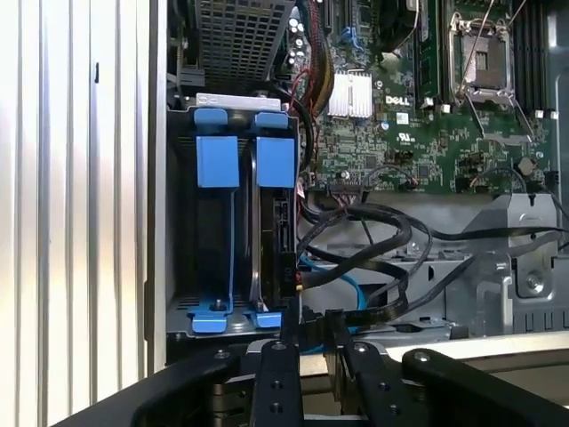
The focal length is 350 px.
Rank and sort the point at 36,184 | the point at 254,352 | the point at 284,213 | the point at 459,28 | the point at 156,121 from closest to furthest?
1. the point at 254,352
2. the point at 156,121
3. the point at 284,213
4. the point at 36,184
5. the point at 459,28

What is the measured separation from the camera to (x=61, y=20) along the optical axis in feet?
1.03

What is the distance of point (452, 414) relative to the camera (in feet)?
0.29

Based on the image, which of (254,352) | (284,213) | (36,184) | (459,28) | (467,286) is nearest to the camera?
(254,352)

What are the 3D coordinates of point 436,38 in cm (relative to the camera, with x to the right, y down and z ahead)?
(14.7, -17.2, 33.4)

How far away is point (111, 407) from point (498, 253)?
22.2cm

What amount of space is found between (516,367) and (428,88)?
25.6 centimetres

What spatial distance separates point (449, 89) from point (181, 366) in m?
0.37

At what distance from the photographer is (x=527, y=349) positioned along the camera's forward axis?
0.20 metres

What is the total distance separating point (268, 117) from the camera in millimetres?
180

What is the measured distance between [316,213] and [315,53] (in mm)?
135

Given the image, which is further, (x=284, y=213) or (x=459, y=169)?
(x=459, y=169)

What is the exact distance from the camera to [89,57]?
1.042 feet

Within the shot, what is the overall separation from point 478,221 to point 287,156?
0.710 feet

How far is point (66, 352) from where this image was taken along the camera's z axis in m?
0.30

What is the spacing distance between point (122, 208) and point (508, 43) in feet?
1.43

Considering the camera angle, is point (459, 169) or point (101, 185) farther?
point (459, 169)

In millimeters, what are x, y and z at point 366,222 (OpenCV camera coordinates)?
(83, 5, 352)

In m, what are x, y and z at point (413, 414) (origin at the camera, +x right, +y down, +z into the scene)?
(0.028, 0.043, 0.076)

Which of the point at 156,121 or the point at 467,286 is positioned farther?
the point at 467,286

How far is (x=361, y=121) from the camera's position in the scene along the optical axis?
1.124ft

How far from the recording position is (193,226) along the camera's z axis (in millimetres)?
312

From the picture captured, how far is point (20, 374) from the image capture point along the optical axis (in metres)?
0.29
